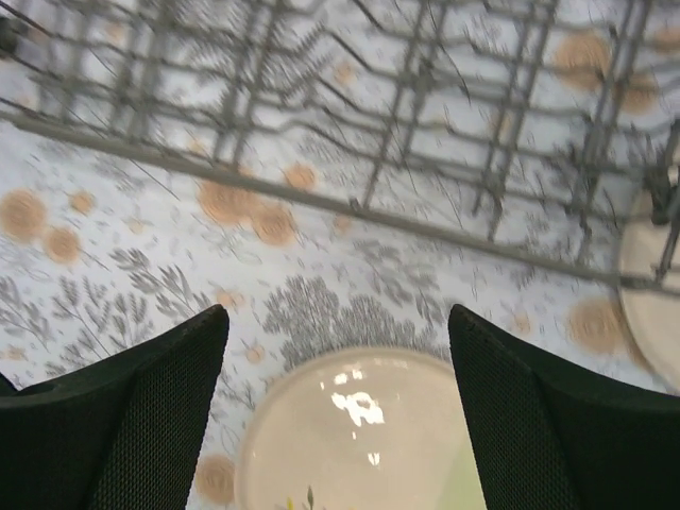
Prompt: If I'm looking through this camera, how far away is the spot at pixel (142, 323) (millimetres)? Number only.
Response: 322

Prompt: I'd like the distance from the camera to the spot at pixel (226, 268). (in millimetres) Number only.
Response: 313

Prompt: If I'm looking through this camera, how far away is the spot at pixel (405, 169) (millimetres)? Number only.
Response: 294

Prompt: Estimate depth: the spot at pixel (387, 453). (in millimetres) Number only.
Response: 307

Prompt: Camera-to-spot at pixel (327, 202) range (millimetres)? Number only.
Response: 303

